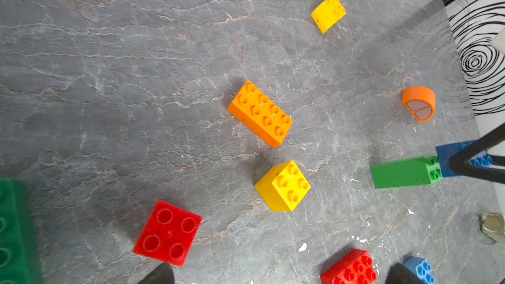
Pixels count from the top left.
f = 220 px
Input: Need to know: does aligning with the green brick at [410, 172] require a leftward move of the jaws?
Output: no
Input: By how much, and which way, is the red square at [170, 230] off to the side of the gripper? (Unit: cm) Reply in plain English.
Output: 7.2 centimeters to the left to line up with the red square at [170, 230].
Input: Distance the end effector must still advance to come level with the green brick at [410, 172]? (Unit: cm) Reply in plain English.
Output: It's 17.3 centimeters.
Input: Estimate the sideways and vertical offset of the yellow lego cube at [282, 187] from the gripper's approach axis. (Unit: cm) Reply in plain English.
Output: The in-plane displacement from the gripper axis to the yellow lego cube at [282, 187] amounts to 0.1 centimeters to the right and 3.0 centimeters down.
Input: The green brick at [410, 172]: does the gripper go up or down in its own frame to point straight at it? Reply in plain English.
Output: In the gripper frame, the vertical direction toward the green brick at [410, 172] is down.
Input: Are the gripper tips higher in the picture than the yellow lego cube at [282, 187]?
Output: No.
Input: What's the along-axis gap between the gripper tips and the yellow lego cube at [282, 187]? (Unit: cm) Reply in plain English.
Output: About 9.5 centimeters along the axis.
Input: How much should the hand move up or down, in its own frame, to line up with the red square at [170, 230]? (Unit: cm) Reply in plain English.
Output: The gripper's vertical error to the red square at [170, 230], expressed in its own frame, is 2.3 centimeters down.
